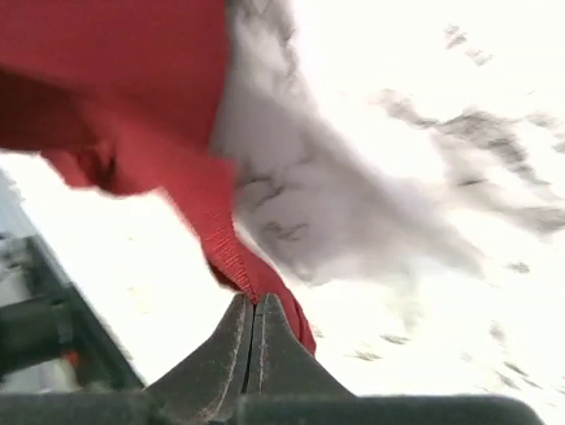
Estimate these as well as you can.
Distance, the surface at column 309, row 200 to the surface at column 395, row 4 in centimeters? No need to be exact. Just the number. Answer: 10
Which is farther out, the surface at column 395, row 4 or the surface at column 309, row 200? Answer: surface at column 309, row 200
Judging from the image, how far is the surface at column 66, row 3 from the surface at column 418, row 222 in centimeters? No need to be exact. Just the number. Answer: 17
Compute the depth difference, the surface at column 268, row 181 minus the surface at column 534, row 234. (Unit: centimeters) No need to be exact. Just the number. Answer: 9
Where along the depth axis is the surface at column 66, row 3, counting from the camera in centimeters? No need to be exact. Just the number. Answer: 19
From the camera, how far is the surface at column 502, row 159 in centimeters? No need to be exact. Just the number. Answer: 20
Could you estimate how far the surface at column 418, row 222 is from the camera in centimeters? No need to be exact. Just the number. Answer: 23
